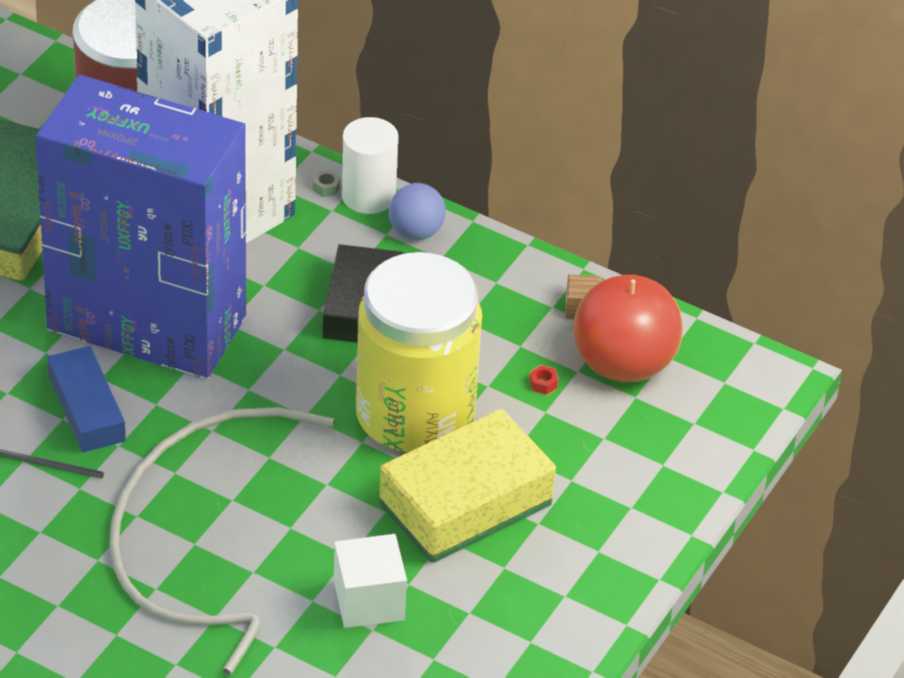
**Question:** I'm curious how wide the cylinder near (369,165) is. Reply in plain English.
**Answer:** I'd estimate 0.03m.

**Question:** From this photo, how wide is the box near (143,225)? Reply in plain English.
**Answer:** Roughly 0.13m.

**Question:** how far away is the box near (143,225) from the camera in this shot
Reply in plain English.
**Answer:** Close to 2.11m.

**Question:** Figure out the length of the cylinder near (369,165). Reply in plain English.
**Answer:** It comes to about 0.06m.

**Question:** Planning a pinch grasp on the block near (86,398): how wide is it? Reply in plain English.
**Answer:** About 0.03m, judging by the image.

